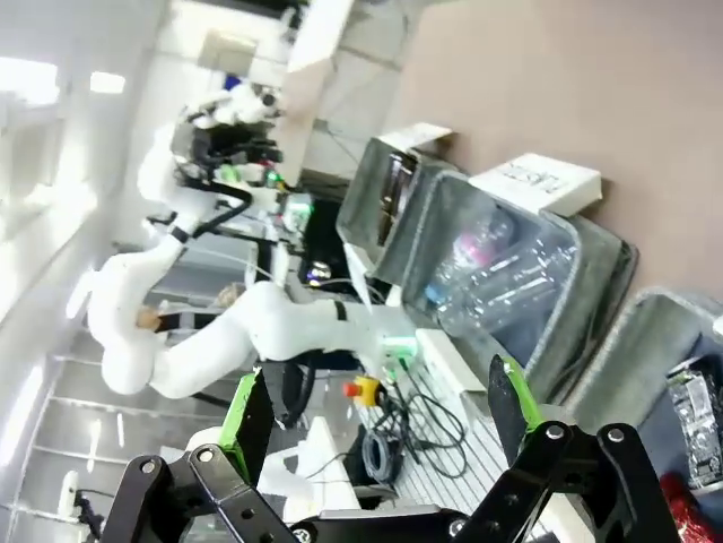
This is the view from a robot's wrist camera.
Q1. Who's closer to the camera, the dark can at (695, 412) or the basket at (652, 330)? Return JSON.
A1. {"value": "dark can"}

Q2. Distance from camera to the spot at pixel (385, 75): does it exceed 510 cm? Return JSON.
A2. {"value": false}

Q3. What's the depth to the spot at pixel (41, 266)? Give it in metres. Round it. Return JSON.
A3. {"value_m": 2.60}

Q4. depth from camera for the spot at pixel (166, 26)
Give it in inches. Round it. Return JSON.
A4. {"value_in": 167}

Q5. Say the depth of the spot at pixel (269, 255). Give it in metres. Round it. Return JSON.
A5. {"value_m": 2.15}

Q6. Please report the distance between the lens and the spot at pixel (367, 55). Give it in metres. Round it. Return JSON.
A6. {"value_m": 2.36}

